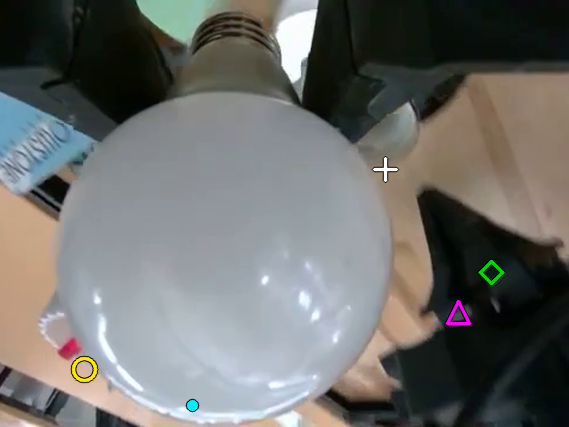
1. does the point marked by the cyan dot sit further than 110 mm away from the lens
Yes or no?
No.
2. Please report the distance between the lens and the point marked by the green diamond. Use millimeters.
198 mm, roughly.
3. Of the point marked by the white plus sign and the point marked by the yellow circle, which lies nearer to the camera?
Should be the point marked by the white plus sign.
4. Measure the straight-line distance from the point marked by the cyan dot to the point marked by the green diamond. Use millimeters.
Around 181 mm.
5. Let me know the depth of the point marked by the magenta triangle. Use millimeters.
Close to 219 mm.
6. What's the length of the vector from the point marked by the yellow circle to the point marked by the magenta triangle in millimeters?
It's about 855 mm.
